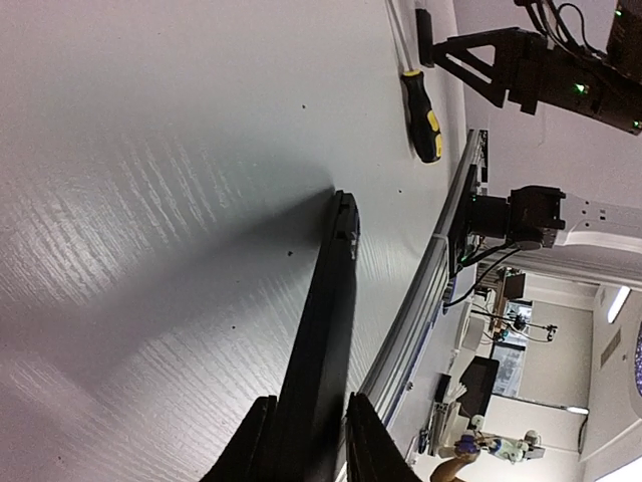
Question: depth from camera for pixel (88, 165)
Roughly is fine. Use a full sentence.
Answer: The camera sees pixel (88, 165) at a depth of 0.08 metres.

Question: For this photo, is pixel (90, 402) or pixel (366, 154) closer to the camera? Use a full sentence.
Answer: Comparing pixel (90, 402) with pixel (366, 154), the nearer to the camera is pixel (90, 402).

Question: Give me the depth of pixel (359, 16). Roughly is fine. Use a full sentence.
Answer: The distance between the lens and pixel (359, 16) is 0.18 metres.

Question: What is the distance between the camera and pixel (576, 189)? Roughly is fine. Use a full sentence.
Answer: In this image, the depth of pixel (576, 189) is roughly 0.53 metres.

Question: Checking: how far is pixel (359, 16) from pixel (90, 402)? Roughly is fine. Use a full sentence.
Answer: The straight-line distance between pixel (359, 16) and pixel (90, 402) is 0.23 metres.

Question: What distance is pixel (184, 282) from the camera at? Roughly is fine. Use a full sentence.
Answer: The picture puts pixel (184, 282) at a depth of 0.11 metres.

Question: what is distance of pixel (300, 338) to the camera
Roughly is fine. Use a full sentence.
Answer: From where the picture was taken, pixel (300, 338) is about 0.09 metres away.

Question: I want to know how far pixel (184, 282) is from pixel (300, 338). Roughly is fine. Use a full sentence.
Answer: The segment joining pixel (184, 282) and pixel (300, 338) has a length of 0.05 metres.

